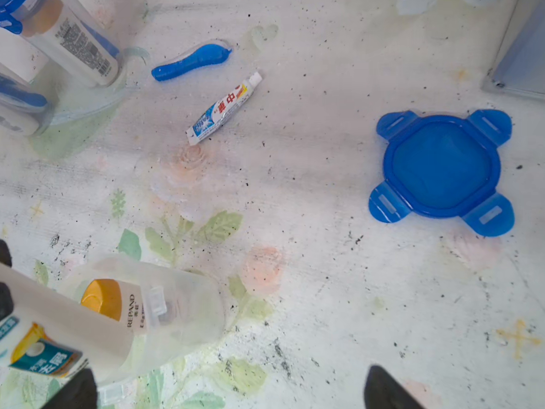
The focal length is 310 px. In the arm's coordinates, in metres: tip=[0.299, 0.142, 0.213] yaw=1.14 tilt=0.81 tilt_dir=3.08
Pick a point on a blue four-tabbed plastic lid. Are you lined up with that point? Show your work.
Blue four-tabbed plastic lid: at (440, 157)
Going straight down, the gripper lands at: (310, 326)
Error right in the image ≈ 0.120 m
Error up in the image ≈ 0.133 m
Image right, in the arm's axes = (cos(yaw), sin(yaw)) = (cos(1.14), sin(1.14)) = (0.418, 0.909)
Image up, in the arm's axes = (-sin(yaw), cos(yaw)) = (-0.909, 0.418)
Move = error right × image right + error up × image up = 0.120 × (0.418, 0.909) + 0.133 × (-0.909, 0.418) = (-0.071, 0.165) m
Goal = tip + move = (0.299, 0.142) + (-0.071, 0.165) = (0.228, 0.307) m
Distance to move = √((-0.071)² + 0.165²) = 0.180 m
Lined up (within 0.02 m)? 0.180 ≥ 0.02, so no
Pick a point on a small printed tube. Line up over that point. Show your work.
Small printed tube: at (219, 113)
Going straight down, the gripper lands at: (310, 326)
Error right in the image ≈ -0.087 m
Error up in the image ≈ 0.212 m
Image right, in the arm's axes = (cos(yaw), sin(yaw)) = (cos(1.14), sin(1.14)) = (0.418, 0.909)
Image up, in the arm's axes = (-sin(yaw), cos(yaw)) = (-0.909, 0.418)
Move = error right × image right + error up × image up = -0.087 × (0.418, 0.909) + 0.212 × (-0.909, 0.418) = (-0.229, 0.010) m
Goal = tip + move = (0.299, 0.142) + (-0.229, 0.010) = (0.070, 0.152) m
Distance to move = √((-0.229)² + 0.010²) = 0.229 m
Lined up before moving (within 0.02 m)? 0.229 ≥ 0.02, so no
